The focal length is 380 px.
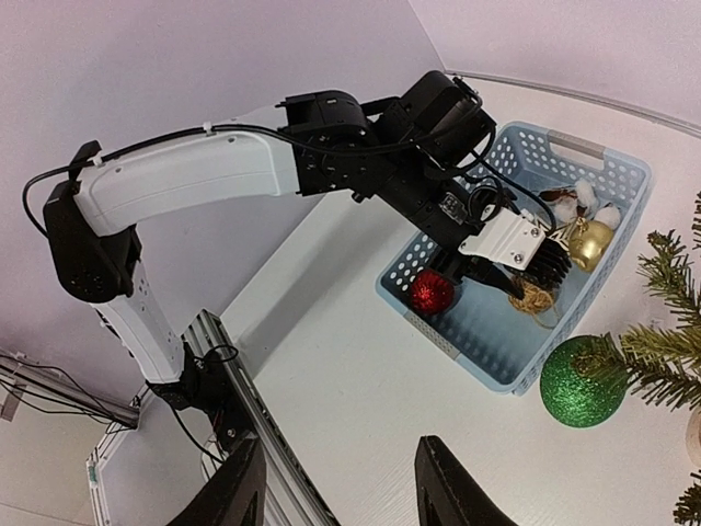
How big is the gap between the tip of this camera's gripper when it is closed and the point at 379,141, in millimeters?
233

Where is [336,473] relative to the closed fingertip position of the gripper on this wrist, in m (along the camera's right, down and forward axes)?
(-0.007, 0.214, 0.333)

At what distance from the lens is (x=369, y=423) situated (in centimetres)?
44.1

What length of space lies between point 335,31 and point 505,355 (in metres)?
0.608

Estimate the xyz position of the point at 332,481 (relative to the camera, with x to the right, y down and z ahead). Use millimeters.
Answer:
(-13, 276, 423)

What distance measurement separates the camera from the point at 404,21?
0.669 meters

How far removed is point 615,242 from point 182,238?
25.10 inches

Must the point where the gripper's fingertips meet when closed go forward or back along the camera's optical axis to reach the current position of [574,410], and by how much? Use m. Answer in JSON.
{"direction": "forward", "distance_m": 0.143}

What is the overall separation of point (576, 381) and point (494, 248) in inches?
4.94

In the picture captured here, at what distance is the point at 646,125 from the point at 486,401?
0.460 m

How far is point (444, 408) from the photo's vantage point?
0.400 metres

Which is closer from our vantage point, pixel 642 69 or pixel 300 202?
pixel 642 69

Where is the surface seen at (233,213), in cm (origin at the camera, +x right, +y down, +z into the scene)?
(-19.7, -9.1, 65.9)

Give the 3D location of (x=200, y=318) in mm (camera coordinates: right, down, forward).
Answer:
(-281, 108, 706)

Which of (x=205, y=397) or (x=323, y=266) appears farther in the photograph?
(x=323, y=266)

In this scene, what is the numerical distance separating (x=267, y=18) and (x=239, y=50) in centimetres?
7.7

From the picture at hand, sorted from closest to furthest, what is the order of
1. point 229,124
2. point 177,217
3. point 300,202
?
point 229,124 < point 177,217 < point 300,202

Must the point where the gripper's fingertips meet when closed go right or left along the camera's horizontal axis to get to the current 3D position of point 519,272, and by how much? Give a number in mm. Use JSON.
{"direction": "right", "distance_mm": 138}

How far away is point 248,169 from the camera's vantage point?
0.881 ft

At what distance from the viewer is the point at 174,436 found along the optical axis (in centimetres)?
60.0

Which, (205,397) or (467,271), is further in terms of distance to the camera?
(205,397)

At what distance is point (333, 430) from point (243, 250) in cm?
38.4

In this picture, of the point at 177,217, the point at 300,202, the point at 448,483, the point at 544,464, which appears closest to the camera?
the point at 448,483

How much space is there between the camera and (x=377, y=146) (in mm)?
264

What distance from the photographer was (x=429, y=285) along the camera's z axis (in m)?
0.434

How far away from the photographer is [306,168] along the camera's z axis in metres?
0.271

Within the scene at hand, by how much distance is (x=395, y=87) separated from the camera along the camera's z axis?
0.731 meters
